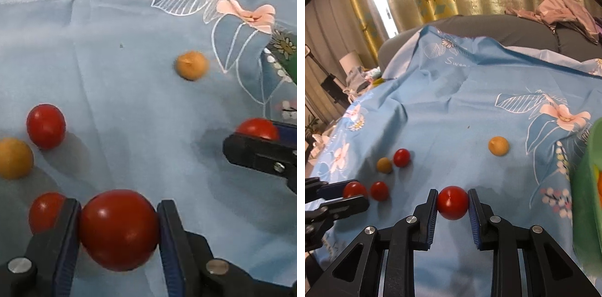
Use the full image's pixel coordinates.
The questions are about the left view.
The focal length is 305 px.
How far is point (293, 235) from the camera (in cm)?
17.9
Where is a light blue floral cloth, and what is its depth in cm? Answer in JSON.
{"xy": [33, 17], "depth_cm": 24.0}
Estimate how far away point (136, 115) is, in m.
0.229
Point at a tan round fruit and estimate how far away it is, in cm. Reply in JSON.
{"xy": [12, 157], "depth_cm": 16.5}
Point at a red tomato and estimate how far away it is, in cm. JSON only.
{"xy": [119, 230], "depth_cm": 10.1}
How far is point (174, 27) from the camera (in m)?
0.299
